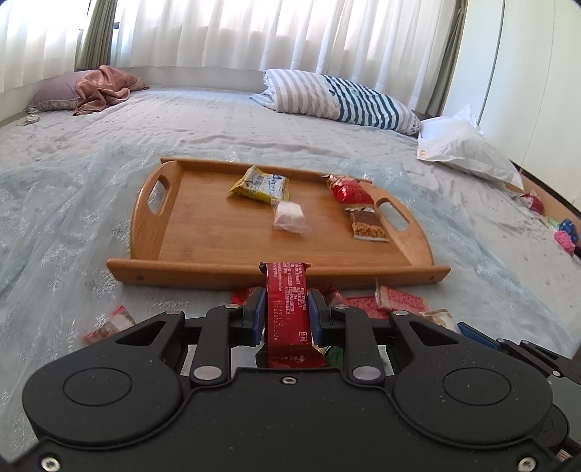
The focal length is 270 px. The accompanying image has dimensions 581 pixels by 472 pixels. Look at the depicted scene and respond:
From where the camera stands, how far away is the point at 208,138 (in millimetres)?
581

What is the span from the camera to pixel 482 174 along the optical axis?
92.2 cm

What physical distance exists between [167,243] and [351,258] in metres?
0.205

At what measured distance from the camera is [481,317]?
0.860 feet

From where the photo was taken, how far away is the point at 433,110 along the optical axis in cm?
169.2

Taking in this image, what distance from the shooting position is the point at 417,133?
1.403 m

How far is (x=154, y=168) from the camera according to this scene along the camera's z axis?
38.8cm

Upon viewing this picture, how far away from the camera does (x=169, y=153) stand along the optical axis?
0.453m

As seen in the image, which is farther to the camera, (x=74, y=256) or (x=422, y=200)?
(x=422, y=200)

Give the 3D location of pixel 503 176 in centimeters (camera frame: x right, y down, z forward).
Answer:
(90.3, -22.3, 86.6)

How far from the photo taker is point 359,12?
1.288 metres

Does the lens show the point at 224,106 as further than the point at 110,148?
Yes

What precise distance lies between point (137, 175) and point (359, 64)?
1.661 metres

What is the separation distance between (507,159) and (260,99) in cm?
119.6

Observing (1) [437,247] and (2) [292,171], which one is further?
(2) [292,171]

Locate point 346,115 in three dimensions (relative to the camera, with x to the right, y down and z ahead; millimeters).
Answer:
(276, -552, 1223)

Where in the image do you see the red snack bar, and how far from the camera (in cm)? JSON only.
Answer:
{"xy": [289, 312], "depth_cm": 13.5}

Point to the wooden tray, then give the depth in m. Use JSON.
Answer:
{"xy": [203, 232], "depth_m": 0.292}

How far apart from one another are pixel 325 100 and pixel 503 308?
1.149 m
